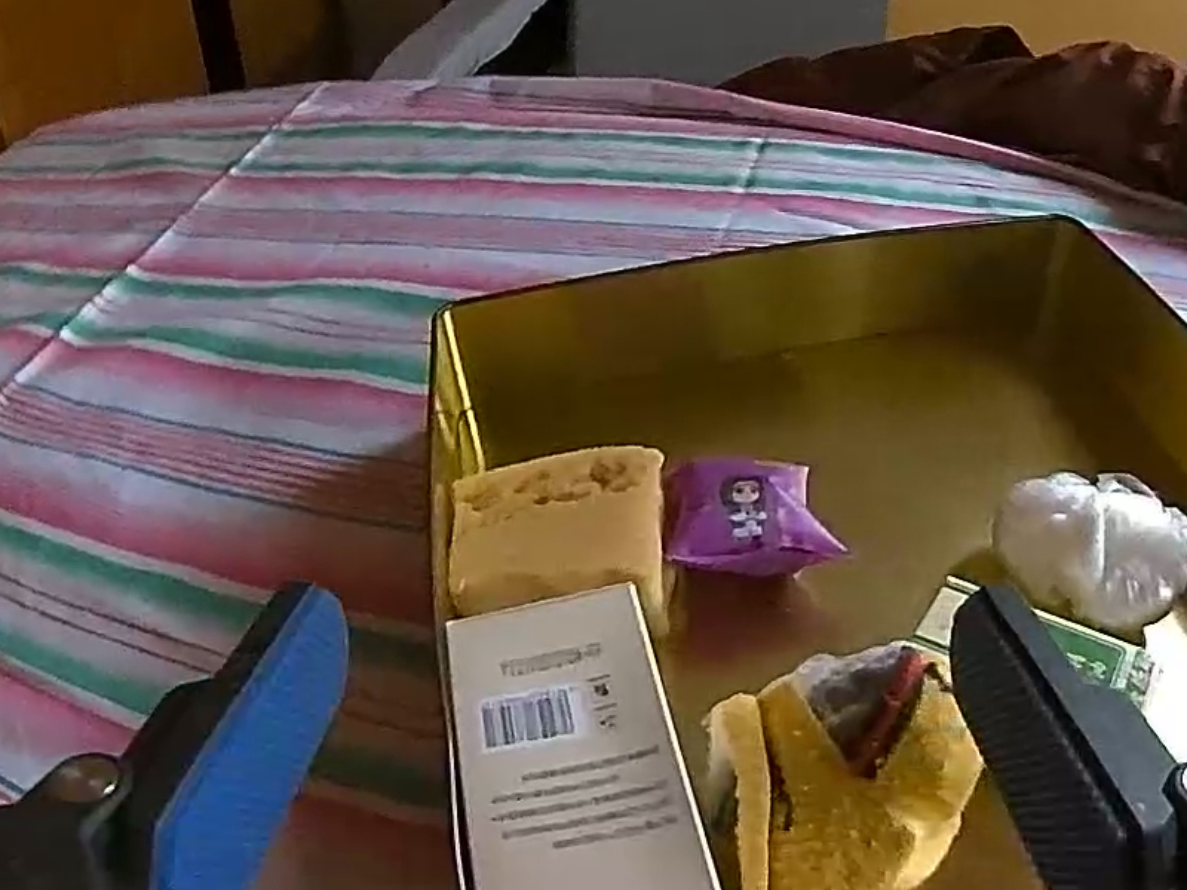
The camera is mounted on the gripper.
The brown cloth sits 482 mm from the camera.
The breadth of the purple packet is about 47 mm.
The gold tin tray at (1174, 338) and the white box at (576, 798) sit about 272 mm from each other.
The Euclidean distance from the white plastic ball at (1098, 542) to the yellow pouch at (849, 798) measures 124 mm.
